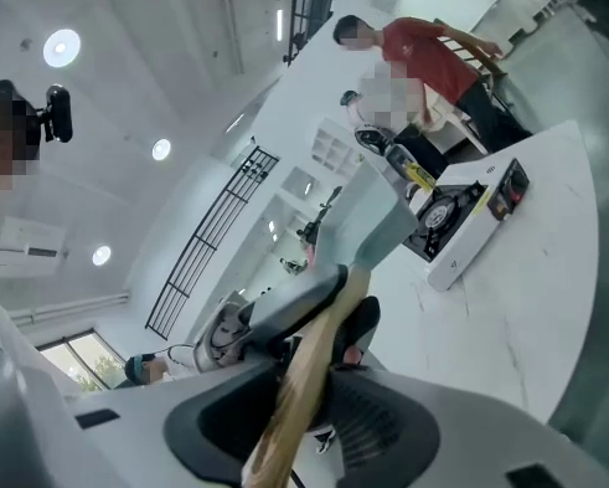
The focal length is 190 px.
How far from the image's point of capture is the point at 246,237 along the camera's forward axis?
15.669 feet

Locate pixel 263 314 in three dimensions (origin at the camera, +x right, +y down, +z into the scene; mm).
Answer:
(-32, 54, 135)

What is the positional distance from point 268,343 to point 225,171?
5863 mm

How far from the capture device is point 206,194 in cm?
489.8

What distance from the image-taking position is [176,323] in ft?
13.98

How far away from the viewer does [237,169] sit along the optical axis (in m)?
5.10

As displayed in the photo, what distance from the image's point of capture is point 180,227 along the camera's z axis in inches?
183.94

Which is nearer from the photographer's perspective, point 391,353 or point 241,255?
point 391,353

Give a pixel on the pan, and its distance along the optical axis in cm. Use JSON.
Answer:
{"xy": [381, 225], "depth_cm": 15.6}

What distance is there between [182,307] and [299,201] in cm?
433.4

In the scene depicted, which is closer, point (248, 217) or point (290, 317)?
point (290, 317)

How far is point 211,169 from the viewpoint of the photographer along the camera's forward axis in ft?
16.53

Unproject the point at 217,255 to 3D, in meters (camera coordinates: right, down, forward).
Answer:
(-2.273, 0.260, 4.624)

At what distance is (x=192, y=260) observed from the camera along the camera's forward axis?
454.9 cm

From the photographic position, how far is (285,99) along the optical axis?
3059 mm

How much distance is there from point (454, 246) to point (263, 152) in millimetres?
5772

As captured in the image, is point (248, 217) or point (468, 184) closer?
point (468, 184)

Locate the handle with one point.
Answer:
[297,395]

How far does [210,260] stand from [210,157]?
10.291 feet
